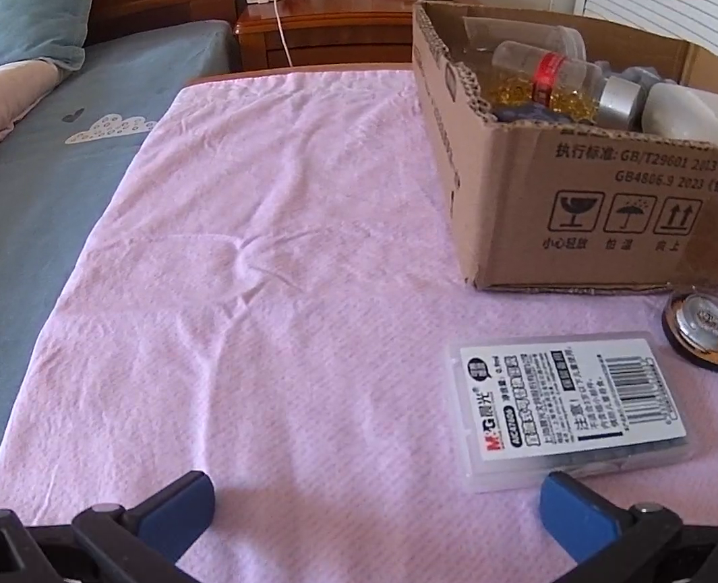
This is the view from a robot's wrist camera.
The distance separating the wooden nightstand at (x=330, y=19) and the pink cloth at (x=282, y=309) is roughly 77.4 cm.
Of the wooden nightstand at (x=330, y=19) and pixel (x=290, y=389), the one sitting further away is the wooden nightstand at (x=330, y=19).
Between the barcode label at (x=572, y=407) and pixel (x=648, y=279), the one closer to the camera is the barcode label at (x=572, y=407).
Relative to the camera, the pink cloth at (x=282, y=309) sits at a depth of 20.0 cm.
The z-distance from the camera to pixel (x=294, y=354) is 18.7 cm.
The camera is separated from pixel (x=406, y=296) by 20.3 cm.
